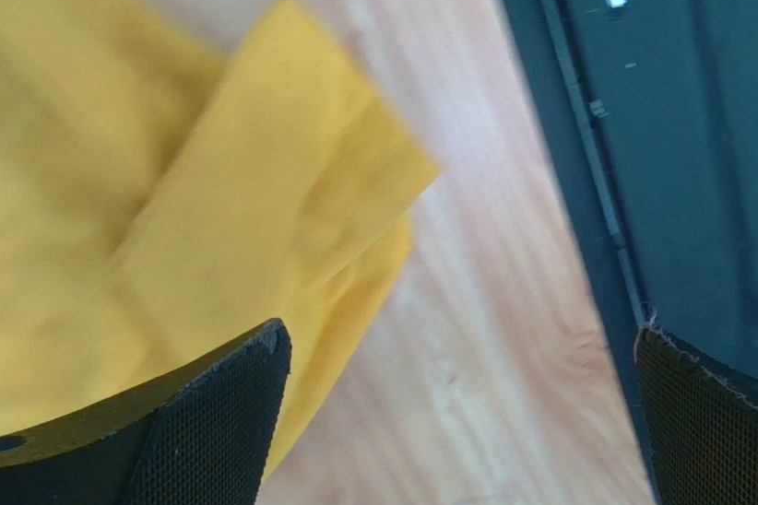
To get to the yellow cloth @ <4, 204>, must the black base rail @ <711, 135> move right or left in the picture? Left
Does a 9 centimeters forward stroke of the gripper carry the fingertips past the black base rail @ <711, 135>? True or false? False
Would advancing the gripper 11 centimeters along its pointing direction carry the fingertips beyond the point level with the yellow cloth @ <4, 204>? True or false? True
